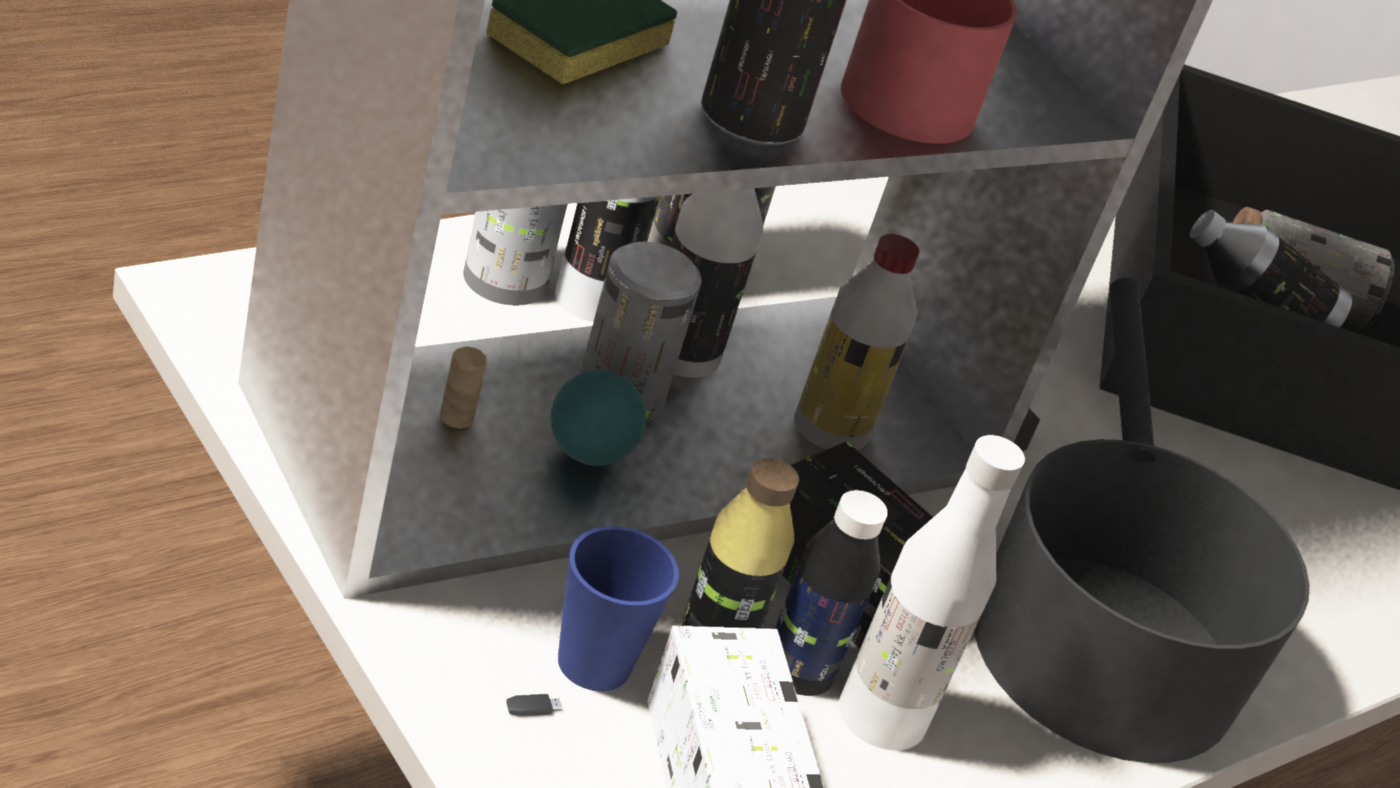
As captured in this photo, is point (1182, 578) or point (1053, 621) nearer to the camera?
point (1053, 621)

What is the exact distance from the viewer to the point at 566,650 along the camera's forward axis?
4.104 ft

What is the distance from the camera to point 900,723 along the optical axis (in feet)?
4.162

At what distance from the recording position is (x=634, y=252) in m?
1.405

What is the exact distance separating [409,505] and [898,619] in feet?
1.108

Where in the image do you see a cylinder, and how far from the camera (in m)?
(463, 387), 1.378 m

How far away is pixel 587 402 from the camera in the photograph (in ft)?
4.477

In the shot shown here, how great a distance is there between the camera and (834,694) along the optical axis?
4.301 feet

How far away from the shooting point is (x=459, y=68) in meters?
1.037

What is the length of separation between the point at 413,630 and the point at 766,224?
60.6 cm

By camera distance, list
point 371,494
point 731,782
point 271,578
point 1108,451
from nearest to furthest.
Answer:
point 731,782, point 371,494, point 1108,451, point 271,578

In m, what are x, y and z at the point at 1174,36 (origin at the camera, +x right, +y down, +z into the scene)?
(0.308, -0.232, 1.295)

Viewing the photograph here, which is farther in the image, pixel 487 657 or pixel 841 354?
pixel 841 354

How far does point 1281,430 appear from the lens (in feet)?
5.408

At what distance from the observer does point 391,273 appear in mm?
1132

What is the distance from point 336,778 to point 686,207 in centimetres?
81.9

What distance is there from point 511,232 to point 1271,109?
805mm

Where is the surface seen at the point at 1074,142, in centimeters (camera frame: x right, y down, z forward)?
(24.6, -16.5, 131.4)

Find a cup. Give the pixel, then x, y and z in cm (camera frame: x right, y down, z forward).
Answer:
[602, 621], at (-5.9, 13.8, 121.3)
